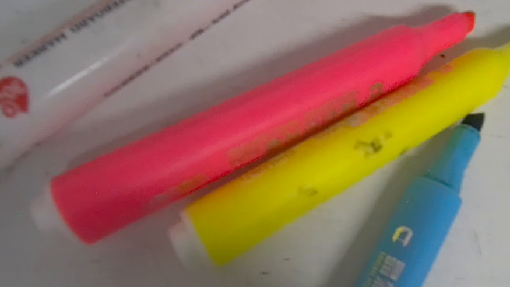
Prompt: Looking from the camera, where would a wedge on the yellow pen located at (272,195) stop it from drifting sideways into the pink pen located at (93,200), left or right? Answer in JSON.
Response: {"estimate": "left"}

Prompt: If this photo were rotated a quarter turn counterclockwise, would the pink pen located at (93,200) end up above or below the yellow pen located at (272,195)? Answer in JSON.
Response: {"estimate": "below"}

